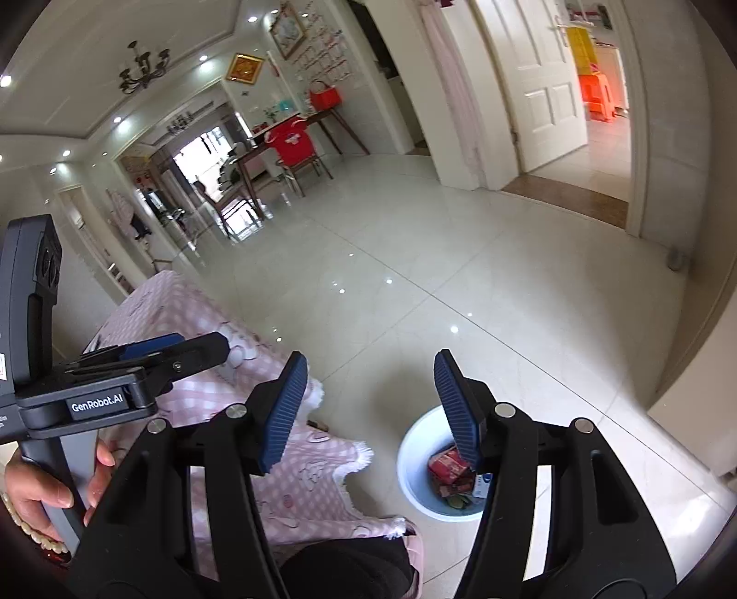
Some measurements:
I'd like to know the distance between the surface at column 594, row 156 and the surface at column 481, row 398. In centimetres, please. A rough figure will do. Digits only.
217

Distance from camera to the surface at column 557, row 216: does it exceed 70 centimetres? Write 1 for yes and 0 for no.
1

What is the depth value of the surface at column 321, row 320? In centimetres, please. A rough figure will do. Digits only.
126

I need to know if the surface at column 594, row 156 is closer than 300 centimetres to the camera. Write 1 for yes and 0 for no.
1

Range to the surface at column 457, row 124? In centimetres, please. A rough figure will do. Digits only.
129

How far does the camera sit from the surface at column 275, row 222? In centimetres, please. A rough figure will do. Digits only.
255

